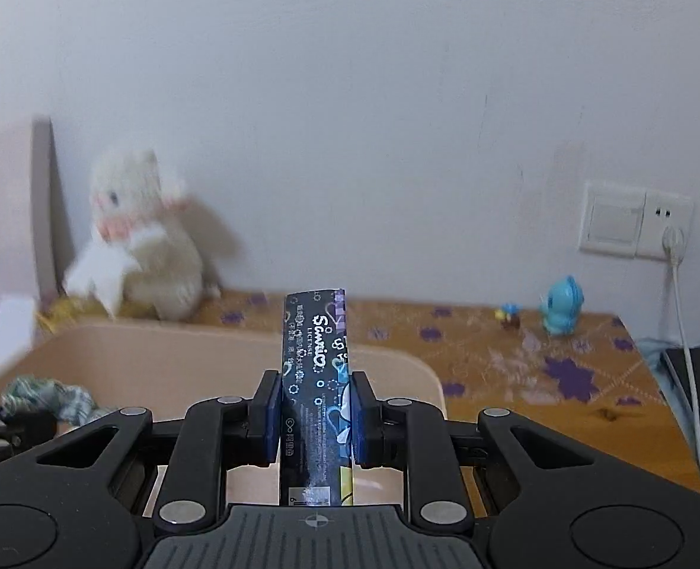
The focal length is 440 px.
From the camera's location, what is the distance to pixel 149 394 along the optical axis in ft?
1.077

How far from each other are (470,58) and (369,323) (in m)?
0.341

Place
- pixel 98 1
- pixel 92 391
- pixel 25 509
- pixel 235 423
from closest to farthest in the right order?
pixel 25 509
pixel 235 423
pixel 92 391
pixel 98 1

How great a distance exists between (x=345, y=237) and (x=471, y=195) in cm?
17.0

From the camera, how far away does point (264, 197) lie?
57.1cm

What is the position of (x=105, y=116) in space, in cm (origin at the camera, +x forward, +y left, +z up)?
(55.5, 36.0, 25.1)

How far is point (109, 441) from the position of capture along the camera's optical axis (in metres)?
0.077

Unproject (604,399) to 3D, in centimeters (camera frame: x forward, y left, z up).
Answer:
(38.9, -26.1, -11.6)

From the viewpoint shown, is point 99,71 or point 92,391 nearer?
point 92,391

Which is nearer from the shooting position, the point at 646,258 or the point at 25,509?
the point at 25,509

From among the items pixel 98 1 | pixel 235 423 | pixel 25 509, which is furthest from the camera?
pixel 98 1

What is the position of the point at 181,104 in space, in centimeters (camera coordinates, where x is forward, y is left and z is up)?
(53.4, 22.3, 24.3)

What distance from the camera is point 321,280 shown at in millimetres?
607

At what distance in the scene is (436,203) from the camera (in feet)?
1.755

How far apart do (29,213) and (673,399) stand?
37.78 inches

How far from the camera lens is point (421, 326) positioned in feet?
1.754

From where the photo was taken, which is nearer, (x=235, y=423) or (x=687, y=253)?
(x=235, y=423)

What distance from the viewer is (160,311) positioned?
0.497m

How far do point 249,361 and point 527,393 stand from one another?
27.7cm

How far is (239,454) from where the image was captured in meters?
0.093

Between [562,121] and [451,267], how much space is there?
23.4cm

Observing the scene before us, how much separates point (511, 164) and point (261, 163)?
314 mm

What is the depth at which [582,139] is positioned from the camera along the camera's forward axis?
1.530 feet
